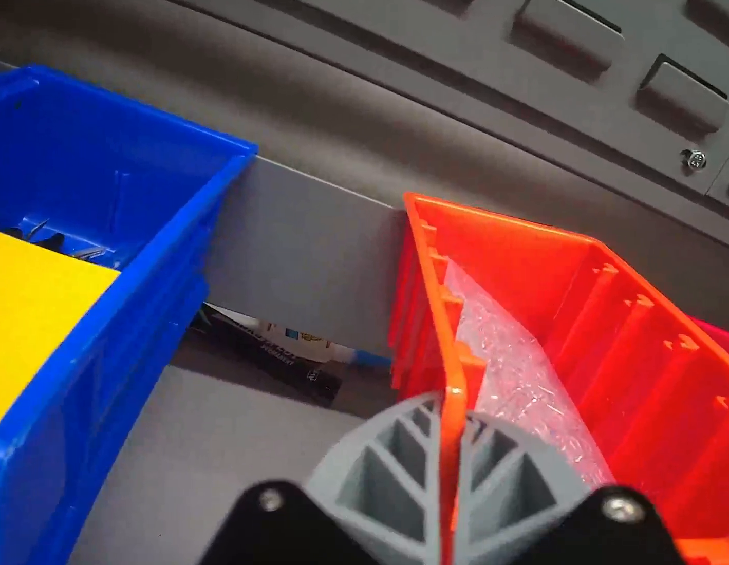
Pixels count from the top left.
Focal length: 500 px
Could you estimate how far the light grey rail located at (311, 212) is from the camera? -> About 0.231 m.
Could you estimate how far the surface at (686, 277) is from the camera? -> About 0.404 m.
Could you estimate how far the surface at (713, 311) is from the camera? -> About 0.423 m.
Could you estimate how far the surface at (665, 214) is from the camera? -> About 0.263 m.
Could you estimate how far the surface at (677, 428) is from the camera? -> About 0.150 m.
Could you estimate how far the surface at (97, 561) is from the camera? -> About 0.208 m.
